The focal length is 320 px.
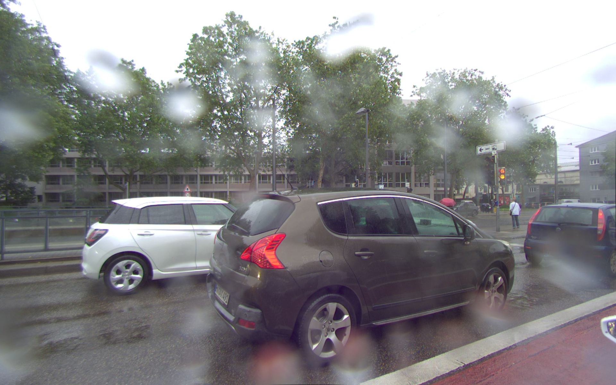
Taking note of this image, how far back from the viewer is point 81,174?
53.9 metres

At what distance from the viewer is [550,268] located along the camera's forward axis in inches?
267

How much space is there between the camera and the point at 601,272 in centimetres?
628

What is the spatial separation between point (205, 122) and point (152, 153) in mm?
16735

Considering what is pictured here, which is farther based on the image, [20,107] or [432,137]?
[432,137]

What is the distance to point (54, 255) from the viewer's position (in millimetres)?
6741

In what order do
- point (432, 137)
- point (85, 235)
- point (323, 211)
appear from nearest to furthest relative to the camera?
point (323, 211), point (85, 235), point (432, 137)

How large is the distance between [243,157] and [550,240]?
31810 millimetres

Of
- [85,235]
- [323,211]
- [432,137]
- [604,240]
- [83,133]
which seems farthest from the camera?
[432,137]

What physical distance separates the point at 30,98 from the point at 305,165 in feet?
102

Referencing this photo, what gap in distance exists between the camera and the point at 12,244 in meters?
7.89

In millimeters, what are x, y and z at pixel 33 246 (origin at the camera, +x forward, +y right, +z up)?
(6816, -5965, -1080)

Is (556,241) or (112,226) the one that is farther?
(556,241)

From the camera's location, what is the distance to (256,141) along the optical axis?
120 feet

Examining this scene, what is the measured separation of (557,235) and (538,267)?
2.52ft

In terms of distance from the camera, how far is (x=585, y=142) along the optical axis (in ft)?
246

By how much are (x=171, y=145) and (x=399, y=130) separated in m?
36.9

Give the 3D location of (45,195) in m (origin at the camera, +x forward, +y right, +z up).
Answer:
(57.93, -48.52, -0.05)

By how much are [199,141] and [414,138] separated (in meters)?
30.3

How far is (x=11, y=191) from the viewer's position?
52289 millimetres

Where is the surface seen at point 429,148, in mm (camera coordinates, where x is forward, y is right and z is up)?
(41615, 15725, 5880)

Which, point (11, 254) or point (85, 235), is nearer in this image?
point (85, 235)

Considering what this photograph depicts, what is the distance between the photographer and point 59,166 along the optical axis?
57882mm
